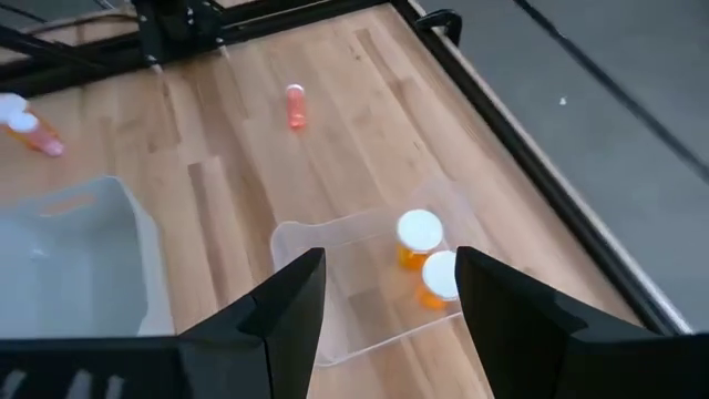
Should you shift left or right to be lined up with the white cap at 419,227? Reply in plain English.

Measured against the claw, the white cap at 419,227 lies right.

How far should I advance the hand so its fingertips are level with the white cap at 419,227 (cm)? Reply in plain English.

Measured along the approach axis, the fingertips are short of the white cap at 419,227 by 22.7 centimeters.

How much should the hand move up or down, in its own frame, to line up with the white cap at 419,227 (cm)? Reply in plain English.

In the gripper frame, the vertical correction needed to align with the white cap at 419,227 is 9.7 centimeters down.

